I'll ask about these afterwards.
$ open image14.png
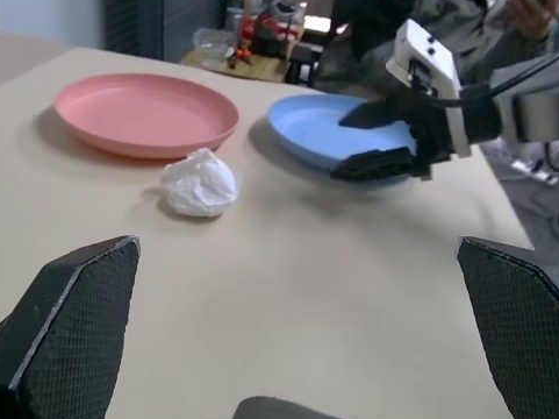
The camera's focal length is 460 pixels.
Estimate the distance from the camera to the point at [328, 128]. It's 55.6 cm away.
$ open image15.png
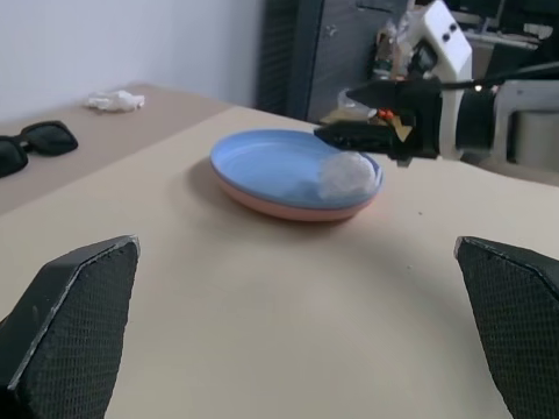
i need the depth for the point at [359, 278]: 38.4 cm, roughly.
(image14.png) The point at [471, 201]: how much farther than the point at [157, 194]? The point at [471, 201] sits 8.5 cm further back.
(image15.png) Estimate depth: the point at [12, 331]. About 6.1 cm.
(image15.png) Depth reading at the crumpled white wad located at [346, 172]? Depth: 46.5 cm.
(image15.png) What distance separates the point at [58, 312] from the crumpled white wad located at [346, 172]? That's roughly 41.5 cm.
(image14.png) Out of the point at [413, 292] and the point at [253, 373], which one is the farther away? The point at [413, 292] is farther.
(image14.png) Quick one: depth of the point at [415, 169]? I'd estimate 41.6 cm.
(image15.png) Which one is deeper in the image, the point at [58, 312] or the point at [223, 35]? That would be the point at [223, 35].
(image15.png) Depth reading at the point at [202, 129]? 65.7 cm or so.
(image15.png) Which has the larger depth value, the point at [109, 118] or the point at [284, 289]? Farther: the point at [109, 118]
